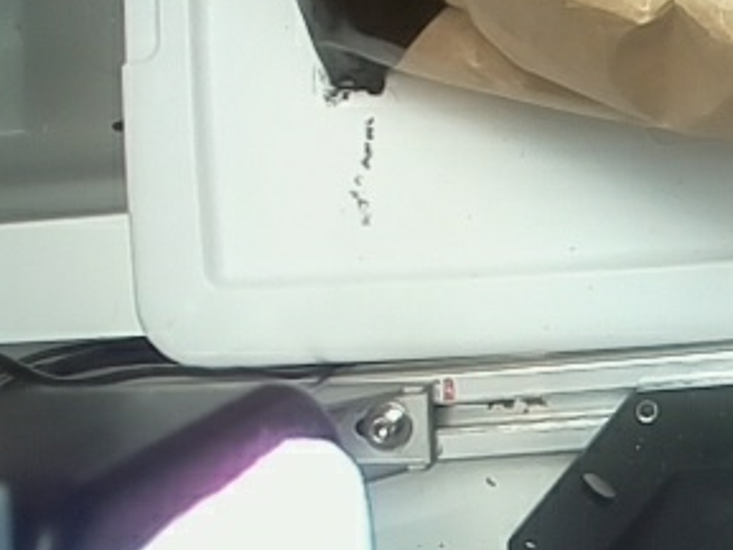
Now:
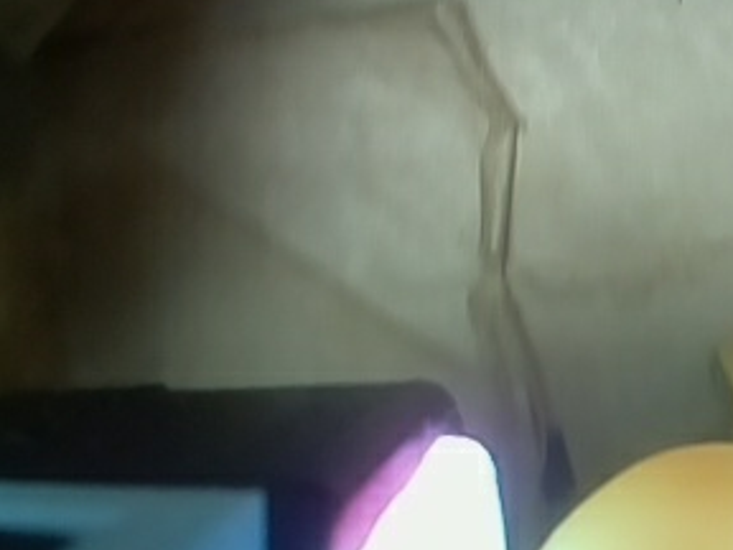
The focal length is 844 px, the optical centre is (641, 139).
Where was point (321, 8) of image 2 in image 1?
out of view
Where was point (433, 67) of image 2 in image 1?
out of view
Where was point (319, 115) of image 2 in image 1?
out of view
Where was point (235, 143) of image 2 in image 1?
out of view
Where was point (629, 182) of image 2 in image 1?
out of view
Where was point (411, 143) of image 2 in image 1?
out of view
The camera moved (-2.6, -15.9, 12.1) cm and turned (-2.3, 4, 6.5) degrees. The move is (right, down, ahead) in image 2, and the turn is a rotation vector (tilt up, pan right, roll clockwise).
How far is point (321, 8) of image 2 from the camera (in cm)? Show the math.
Same point in image 1: out of view, so can't triangulate
Depth by eye ~ 16.0 cm
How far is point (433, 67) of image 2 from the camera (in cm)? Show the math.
Same point in image 1: out of view, so can't triangulate
Depth by eye ~ 16.2 cm
